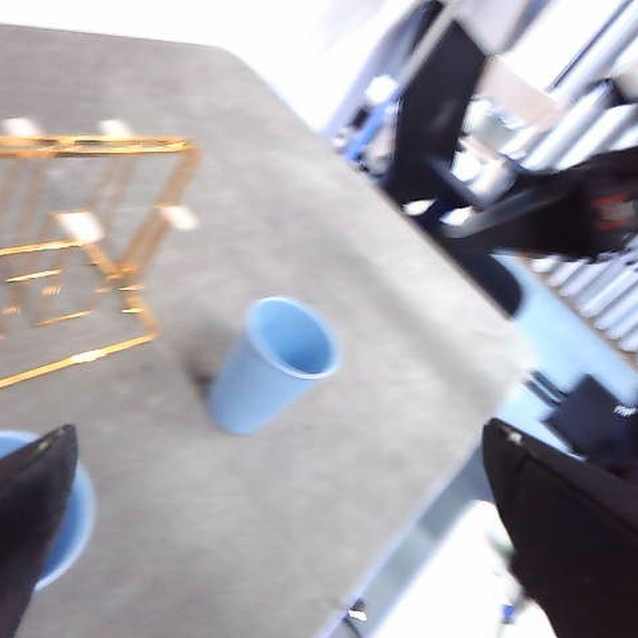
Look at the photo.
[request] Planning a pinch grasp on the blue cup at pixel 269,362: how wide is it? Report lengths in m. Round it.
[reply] 0.07
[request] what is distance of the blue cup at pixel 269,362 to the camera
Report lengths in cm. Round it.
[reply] 43
